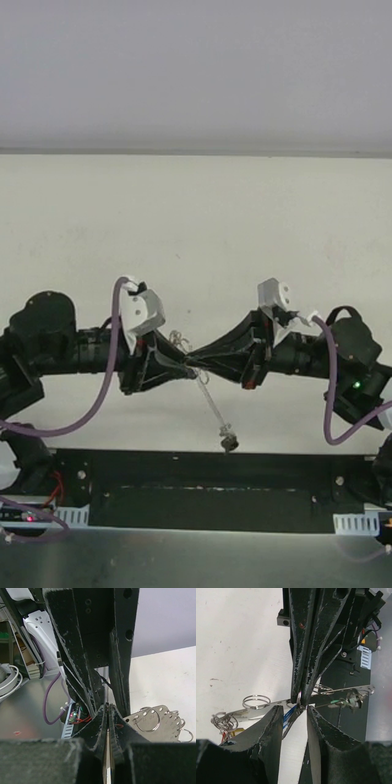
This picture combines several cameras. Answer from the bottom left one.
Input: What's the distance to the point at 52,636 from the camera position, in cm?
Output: 45.2 centimetres.
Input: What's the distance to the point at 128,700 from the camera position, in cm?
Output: 15.6 centimetres.
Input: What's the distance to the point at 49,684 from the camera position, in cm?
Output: 71.1 centimetres.
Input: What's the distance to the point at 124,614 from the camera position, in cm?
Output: 14.1 centimetres.
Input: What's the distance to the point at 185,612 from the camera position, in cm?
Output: 64.7 centimetres.
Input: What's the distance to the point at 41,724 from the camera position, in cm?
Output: 54.1 centimetres.
